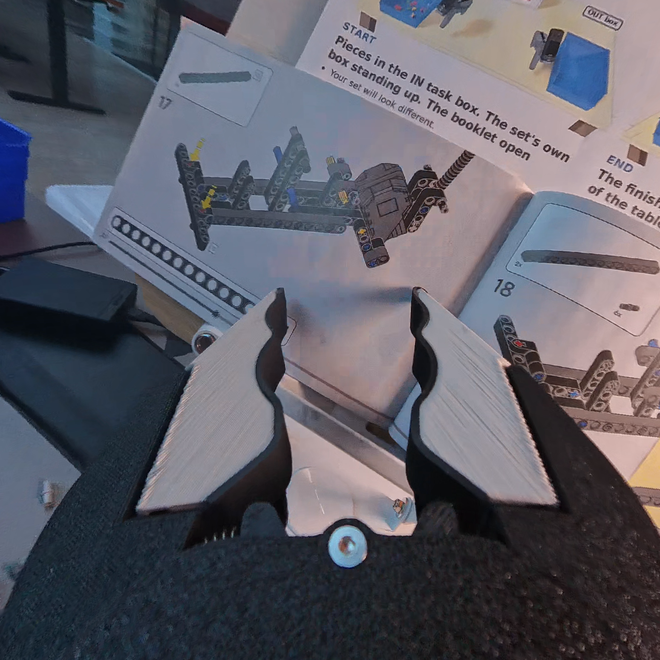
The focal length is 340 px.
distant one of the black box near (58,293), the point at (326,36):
black box near (58,293)
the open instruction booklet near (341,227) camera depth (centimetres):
15.3
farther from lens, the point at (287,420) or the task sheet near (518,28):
point at (287,420)
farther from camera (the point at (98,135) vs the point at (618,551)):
point at (98,135)
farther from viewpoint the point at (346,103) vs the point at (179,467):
point at (346,103)
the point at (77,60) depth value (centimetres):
371.4
